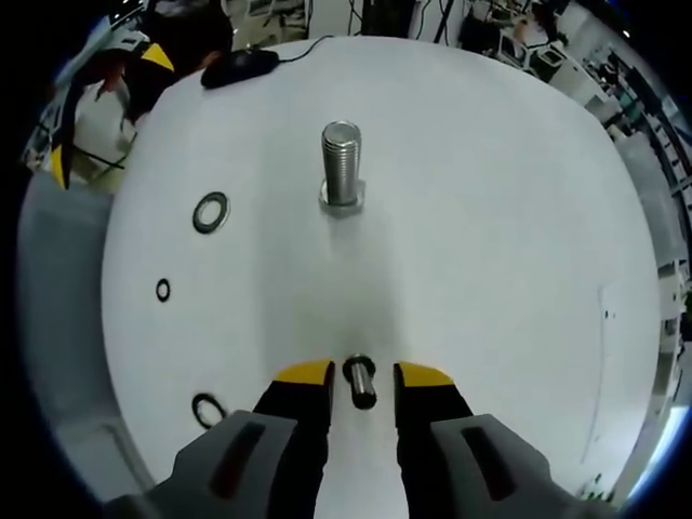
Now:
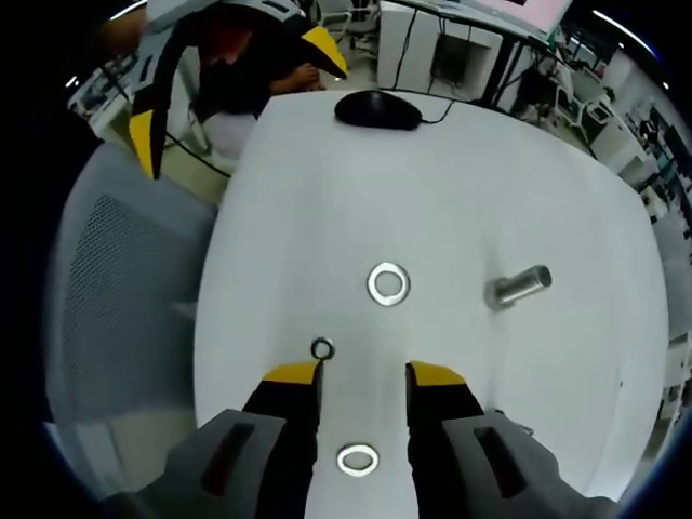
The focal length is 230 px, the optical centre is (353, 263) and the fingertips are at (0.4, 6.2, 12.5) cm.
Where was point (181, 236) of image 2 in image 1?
[90, 228]
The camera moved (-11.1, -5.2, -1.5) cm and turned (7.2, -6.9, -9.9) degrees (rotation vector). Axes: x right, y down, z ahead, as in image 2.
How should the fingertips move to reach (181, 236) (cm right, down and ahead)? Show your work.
In image 1: (90, 228)
Lens distortion: too large to triangulate
Depth ≈ 18.4 cm
Right of the camera ≈ -17.5 cm
Down from the camera ≈ -2.8 cm
Offset = (right, down, depth) - fingertips = (-17.5, -2.8, 18.4) - (0.4, 6.2, 12.5) = (-17.9, -9.0, 5.9) cm
Is that point where the fingertips would close? no
